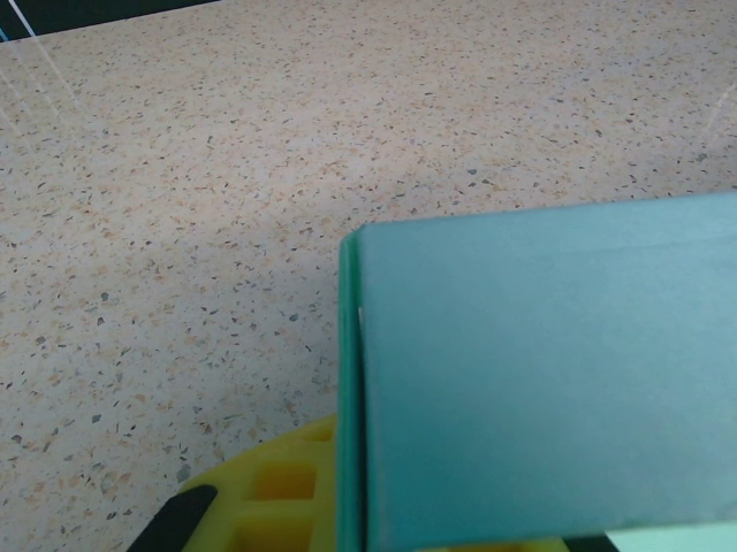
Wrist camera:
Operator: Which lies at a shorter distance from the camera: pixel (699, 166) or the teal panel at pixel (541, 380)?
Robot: the teal panel at pixel (541, 380)
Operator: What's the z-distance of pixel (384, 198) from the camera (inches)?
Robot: 8 inches
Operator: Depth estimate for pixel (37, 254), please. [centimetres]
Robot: 20 centimetres
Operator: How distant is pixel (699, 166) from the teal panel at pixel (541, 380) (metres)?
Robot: 0.21 metres
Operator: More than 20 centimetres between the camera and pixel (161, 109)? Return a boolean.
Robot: true
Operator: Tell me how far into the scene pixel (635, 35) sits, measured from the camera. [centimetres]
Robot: 28 centimetres
